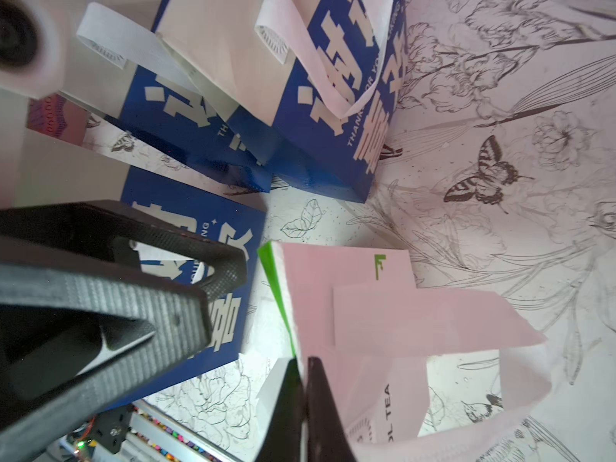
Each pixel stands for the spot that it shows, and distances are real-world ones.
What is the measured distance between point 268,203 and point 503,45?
359 mm

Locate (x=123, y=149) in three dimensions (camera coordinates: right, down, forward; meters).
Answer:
(-0.367, -0.151, 0.508)

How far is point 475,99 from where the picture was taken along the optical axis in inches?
12.87

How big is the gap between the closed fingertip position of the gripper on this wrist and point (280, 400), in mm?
23

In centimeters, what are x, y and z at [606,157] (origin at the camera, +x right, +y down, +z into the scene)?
(31.7, -7.3, 28.1)

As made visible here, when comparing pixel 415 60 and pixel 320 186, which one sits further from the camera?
pixel 415 60

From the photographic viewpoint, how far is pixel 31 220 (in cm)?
9.3

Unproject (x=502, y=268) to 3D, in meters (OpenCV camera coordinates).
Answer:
(0.218, 0.039, 0.296)

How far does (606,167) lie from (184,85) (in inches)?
17.05

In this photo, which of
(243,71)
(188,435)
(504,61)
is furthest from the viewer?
(188,435)

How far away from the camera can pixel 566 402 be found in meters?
0.266

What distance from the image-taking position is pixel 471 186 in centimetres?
31.6

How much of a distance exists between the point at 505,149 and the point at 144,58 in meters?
0.381

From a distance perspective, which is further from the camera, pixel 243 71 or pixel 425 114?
pixel 425 114

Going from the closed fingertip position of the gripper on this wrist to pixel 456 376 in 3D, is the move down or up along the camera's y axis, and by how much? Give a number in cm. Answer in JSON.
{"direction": "down", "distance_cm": 10.2}

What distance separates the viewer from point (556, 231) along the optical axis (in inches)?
11.23

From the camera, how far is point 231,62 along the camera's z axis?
146mm

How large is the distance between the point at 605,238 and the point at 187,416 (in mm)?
558

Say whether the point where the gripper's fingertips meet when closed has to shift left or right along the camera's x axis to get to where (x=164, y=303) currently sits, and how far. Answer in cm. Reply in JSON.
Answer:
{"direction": "left", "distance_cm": 3.5}

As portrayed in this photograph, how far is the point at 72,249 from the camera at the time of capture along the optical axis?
10.8cm

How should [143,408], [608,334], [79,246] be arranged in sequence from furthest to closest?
[143,408]
[608,334]
[79,246]

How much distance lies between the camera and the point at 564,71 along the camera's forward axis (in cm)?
30.2

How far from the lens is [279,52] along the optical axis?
16.7 centimetres

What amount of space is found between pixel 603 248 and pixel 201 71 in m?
0.396

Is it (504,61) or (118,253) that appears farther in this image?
(504,61)

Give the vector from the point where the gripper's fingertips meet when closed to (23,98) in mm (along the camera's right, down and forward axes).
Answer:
(-108, -96, 0)

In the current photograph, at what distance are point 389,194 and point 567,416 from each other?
27.4 cm
